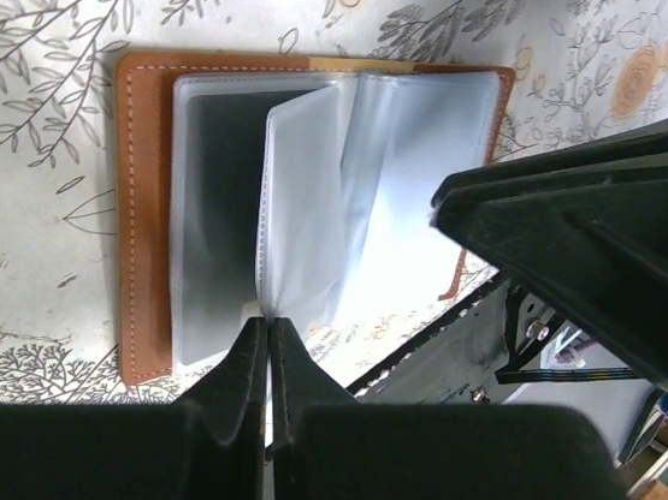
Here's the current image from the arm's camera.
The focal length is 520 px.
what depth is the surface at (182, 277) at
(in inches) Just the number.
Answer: 6.1
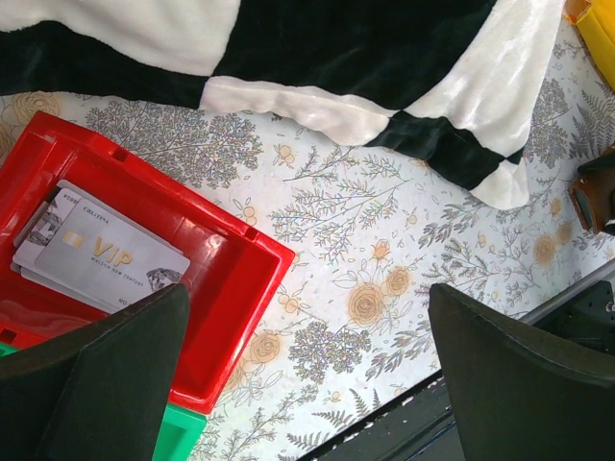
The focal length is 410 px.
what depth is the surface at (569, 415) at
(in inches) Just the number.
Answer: 2.6
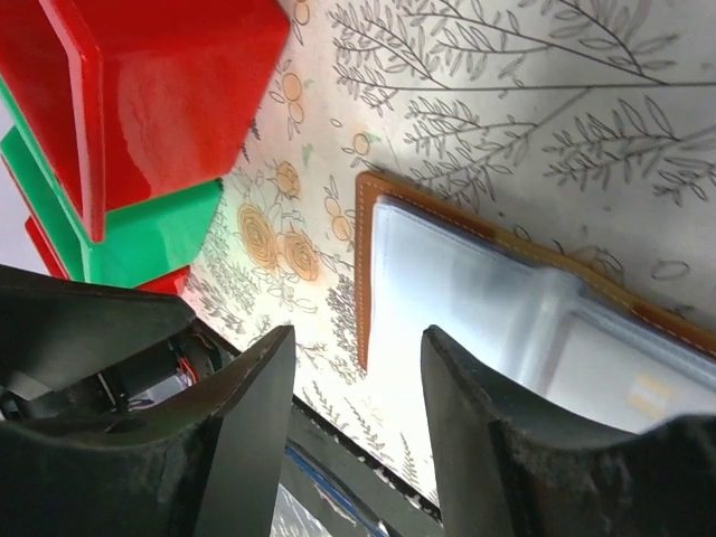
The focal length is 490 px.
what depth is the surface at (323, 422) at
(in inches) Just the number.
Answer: 12.1
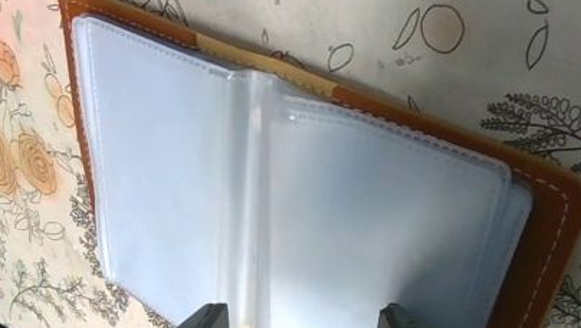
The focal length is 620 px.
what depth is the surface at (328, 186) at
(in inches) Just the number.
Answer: 5.8
